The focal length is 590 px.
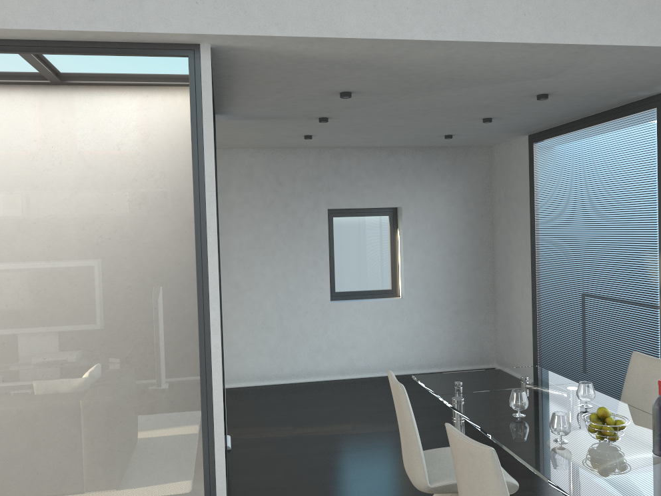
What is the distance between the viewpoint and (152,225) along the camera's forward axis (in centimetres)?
292

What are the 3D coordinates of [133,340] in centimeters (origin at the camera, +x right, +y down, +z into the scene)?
(-97, 46, 291)

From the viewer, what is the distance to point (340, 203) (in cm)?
689

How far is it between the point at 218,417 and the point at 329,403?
3119mm

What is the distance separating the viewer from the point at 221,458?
300cm

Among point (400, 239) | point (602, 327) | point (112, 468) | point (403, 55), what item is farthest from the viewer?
point (400, 239)

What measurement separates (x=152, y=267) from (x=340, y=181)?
164 inches

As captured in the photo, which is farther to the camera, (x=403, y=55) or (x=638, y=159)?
(x=638, y=159)

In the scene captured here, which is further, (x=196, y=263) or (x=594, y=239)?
(x=594, y=239)

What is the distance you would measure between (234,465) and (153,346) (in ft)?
6.35

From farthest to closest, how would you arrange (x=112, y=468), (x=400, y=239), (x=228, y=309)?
(x=400, y=239) > (x=228, y=309) > (x=112, y=468)

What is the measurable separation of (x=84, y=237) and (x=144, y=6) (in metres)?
1.12

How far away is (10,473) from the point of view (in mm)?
2830

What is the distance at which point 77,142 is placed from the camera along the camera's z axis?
284 centimetres

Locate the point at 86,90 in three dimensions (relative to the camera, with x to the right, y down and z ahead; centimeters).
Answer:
(-118, -76, 285)

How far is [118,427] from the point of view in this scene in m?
2.91

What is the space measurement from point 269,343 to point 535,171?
11.4 feet

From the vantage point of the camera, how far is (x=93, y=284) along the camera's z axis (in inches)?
113

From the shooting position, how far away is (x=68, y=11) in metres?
2.68

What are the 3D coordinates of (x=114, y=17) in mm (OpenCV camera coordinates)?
(-992, -1059, 2712)

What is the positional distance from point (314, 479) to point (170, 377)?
1.71 meters

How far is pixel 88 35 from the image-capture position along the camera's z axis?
276cm

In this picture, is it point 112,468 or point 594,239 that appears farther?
point 594,239
